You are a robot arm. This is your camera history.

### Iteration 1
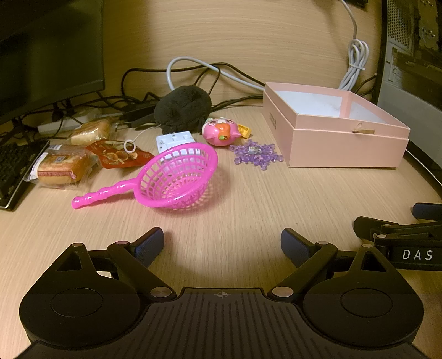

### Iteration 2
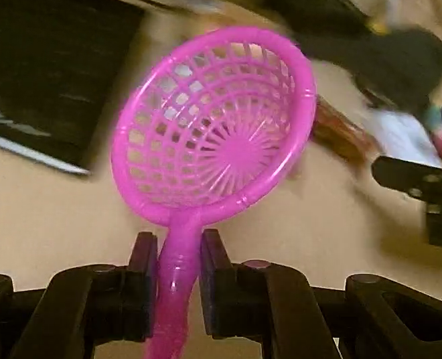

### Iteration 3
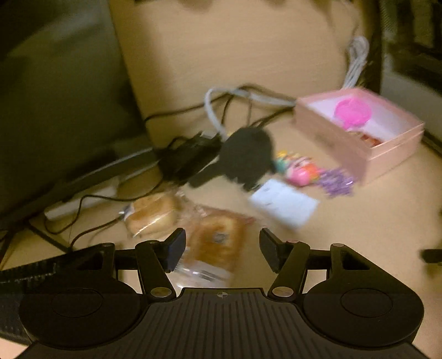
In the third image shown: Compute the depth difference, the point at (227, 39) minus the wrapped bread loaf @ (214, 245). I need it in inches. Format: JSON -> {"answer_in": 4.0}
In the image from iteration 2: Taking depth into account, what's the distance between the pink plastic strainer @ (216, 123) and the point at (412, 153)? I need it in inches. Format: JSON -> {"answer_in": 10.1}
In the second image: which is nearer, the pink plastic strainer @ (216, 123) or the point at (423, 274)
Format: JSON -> {"answer": "pink plastic strainer @ (216, 123)"}
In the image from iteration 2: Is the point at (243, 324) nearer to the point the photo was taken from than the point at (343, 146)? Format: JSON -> {"answer": true}
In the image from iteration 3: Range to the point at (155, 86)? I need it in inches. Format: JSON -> {"answer_in": 12.5}
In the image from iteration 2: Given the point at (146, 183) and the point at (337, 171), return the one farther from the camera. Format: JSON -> {"answer": "point at (337, 171)"}
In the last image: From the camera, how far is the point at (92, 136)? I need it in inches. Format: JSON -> {"answer_in": 7.8}
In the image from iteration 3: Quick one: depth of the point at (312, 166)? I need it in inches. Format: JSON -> {"answer_in": 10.4}
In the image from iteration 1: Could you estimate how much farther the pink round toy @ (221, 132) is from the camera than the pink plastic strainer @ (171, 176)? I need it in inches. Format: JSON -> {"answer_in": 1.7}
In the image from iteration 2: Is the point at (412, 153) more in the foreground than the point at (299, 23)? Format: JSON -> {"answer": true}
